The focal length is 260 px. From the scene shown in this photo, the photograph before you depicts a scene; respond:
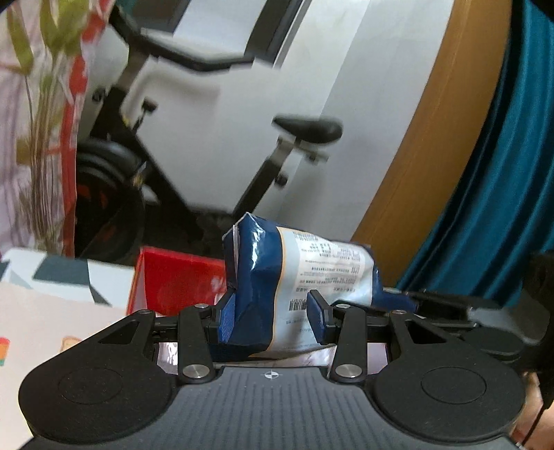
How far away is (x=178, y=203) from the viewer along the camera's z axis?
0.848m

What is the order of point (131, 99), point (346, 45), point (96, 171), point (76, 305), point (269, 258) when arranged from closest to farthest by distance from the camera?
point (269, 258), point (76, 305), point (96, 171), point (131, 99), point (346, 45)

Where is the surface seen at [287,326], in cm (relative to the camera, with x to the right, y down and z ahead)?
(0.9, 5.7, 15.7)

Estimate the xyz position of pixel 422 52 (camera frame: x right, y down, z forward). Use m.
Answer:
(0.496, -0.612, 0.592)

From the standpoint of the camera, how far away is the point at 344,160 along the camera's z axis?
36.61 inches

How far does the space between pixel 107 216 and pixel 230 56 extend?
25.16 inches

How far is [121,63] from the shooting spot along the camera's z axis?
695mm

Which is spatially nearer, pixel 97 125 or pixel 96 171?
pixel 97 125

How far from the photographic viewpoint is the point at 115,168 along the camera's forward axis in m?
0.689

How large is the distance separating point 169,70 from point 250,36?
0.412 metres

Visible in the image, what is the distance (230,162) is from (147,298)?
0.904 m

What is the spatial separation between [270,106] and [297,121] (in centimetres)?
30.1

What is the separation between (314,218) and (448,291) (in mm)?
621

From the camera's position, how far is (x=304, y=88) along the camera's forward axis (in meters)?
1.024

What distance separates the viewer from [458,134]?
0.650m

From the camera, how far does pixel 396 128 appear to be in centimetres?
70.7

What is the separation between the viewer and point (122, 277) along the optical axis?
1.248 ft

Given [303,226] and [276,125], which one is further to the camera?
[303,226]

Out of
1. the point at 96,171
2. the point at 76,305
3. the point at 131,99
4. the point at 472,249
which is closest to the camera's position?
the point at 76,305

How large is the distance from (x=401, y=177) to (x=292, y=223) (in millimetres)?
618

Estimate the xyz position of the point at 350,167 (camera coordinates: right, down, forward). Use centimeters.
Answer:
(28.2, -25.4, 89.9)

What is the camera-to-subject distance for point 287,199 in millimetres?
1286

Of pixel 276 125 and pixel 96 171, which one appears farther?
pixel 276 125
